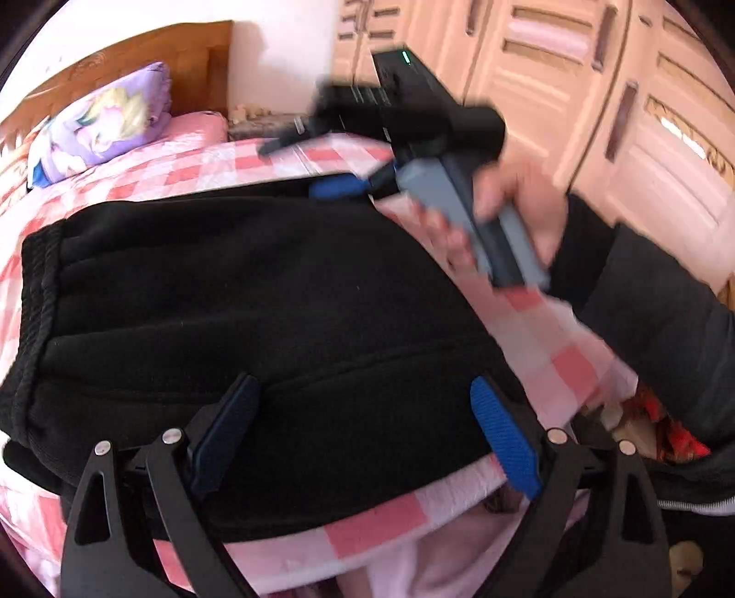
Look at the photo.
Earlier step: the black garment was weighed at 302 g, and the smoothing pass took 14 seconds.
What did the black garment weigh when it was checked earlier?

The black garment weighed 302 g.

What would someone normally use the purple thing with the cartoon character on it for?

It is a pillow, normally used to rest your head on while lying in bed.

Give the depth of the spot at pixel (336,418) relative to the camera. Use cm. Just the number.

10.9

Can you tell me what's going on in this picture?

A person's hand holds a second gripper beside a piece of black clothing on a checked bed, with another gripper's jaws in the foreground and wooden cupboards behind.

How far is the pink checked bed at (193,170) from where the picture was taken in cm? Just the number.

31.7

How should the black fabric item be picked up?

Pinch a fold gently and lift slowly.

